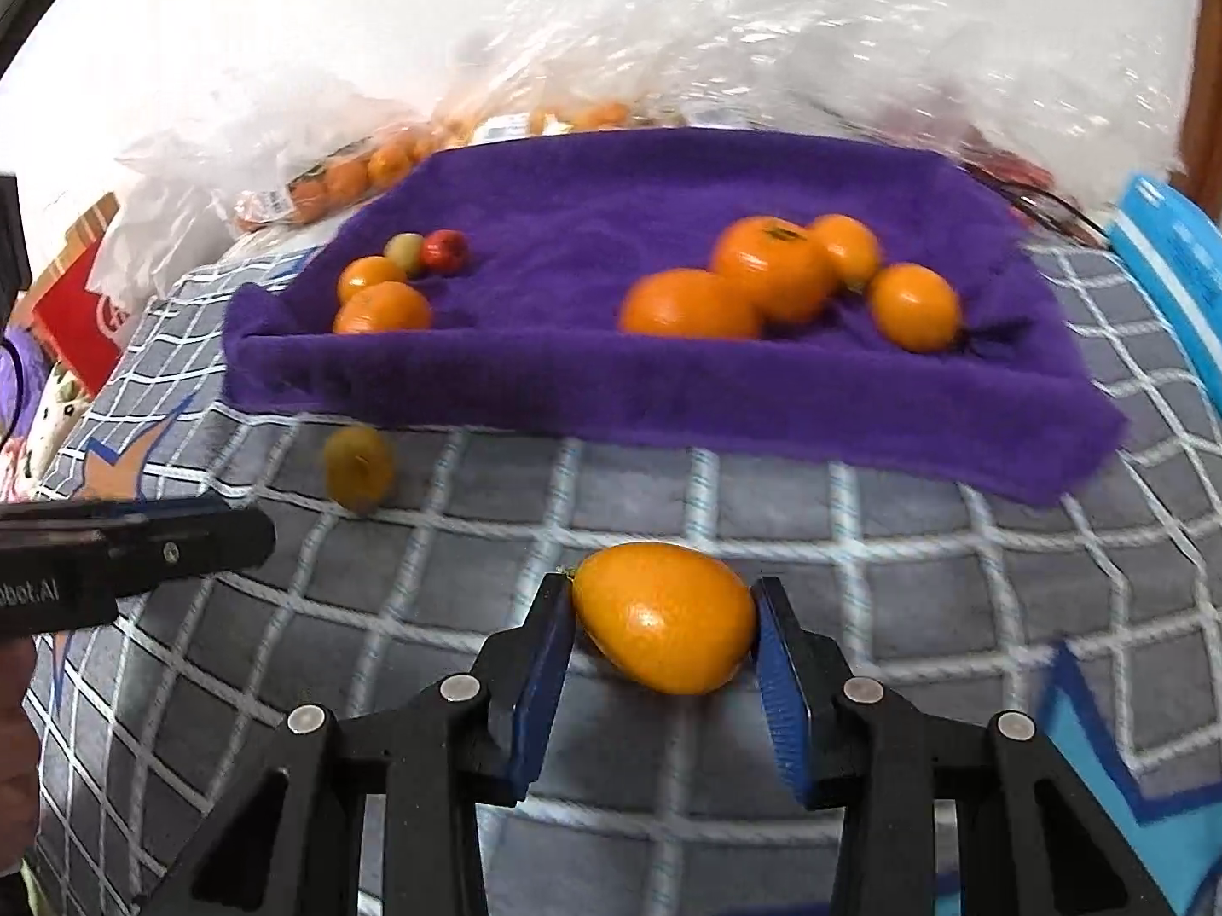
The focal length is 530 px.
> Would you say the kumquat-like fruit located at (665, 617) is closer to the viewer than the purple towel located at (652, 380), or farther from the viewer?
closer
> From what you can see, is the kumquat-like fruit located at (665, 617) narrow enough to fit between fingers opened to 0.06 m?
Yes.
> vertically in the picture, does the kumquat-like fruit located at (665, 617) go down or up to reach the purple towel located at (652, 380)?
up
